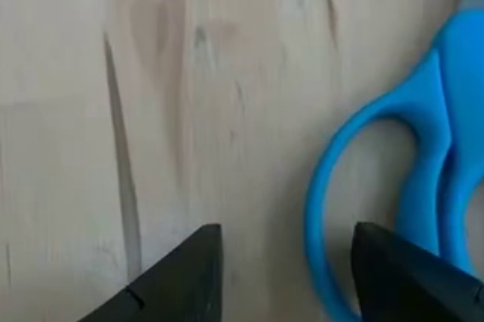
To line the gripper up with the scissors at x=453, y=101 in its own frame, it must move 2.9 centimeters up.
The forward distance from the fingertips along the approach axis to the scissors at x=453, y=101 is 2.1 centimeters.
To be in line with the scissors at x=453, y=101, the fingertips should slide 3.7 centimeters to the right.
